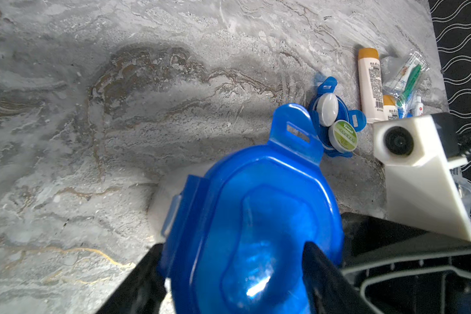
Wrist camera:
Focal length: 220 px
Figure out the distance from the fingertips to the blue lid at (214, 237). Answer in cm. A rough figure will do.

The blue lid at (214, 237) is 2 centimetres away.

